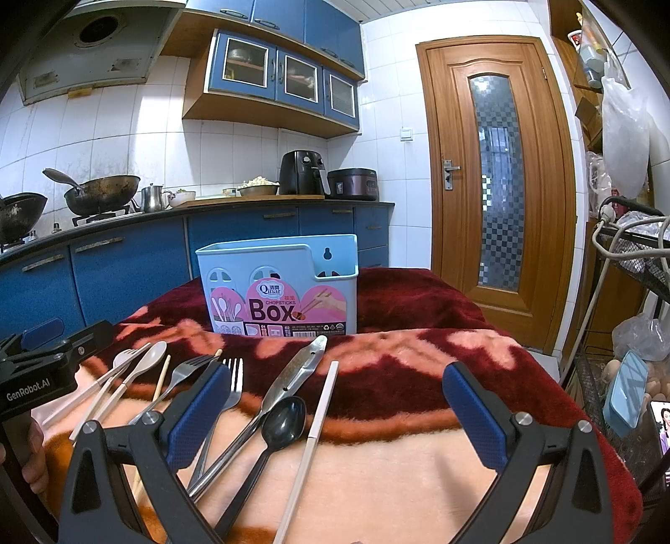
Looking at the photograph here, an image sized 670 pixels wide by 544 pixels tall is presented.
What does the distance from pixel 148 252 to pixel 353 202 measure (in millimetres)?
962

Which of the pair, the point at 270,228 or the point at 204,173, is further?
the point at 204,173

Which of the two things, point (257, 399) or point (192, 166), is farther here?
point (192, 166)

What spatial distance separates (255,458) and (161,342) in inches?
7.58

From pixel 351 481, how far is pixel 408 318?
253mm

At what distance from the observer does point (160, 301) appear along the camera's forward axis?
406 mm

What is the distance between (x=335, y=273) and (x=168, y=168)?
3.795 ft

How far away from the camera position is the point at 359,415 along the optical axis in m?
0.16

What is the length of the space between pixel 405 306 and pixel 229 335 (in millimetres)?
239

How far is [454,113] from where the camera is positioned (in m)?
1.12

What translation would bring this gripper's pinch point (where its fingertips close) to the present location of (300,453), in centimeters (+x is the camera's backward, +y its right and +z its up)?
(-0.2, -2.2, -6.2)

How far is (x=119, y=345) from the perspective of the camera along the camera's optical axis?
0.25m

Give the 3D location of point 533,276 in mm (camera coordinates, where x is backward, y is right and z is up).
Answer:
(-1099, 1082, 77)

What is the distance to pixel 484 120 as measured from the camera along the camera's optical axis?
1.03 metres

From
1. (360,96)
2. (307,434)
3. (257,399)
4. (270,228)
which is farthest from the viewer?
(360,96)

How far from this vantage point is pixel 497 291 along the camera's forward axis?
49.85 inches

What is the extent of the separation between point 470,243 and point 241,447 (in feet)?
4.88

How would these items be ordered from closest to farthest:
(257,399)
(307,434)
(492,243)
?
(307,434)
(257,399)
(492,243)

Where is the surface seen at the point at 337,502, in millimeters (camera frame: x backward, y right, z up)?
(-97, 1, -108)

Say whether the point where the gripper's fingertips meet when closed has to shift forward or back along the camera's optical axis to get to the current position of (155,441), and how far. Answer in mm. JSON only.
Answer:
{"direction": "back", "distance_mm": 79}

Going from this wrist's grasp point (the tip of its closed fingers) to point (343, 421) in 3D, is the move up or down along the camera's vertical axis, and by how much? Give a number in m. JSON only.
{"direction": "down", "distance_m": 0.052}

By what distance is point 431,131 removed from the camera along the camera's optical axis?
1.24 meters

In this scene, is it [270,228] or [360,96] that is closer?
[270,228]

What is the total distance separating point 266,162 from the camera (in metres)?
1.37

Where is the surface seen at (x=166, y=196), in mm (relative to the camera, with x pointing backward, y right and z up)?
(-903, -754, 417)

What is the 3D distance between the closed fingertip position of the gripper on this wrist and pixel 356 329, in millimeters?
207

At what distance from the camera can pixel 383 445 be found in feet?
0.44
